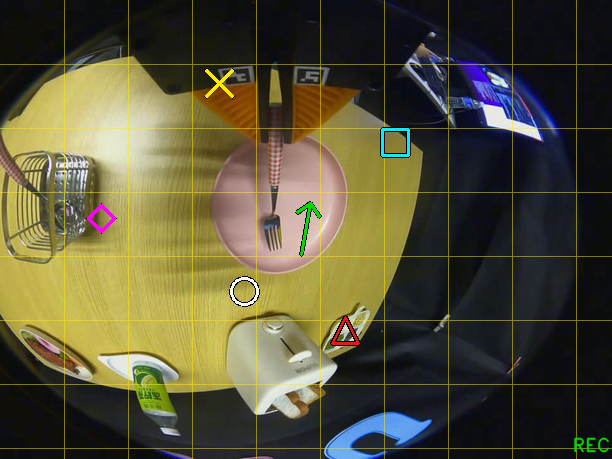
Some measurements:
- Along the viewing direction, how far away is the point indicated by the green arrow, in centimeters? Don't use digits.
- Thirty-one centimetres.
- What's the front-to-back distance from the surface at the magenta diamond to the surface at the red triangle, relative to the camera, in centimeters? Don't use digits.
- Thirty-eight centimetres.
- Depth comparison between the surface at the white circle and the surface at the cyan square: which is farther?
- The surface at the cyan square.
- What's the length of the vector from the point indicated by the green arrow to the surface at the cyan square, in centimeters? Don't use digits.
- Twenty-nine centimetres.
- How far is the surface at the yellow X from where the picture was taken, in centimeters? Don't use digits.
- Six centimetres.
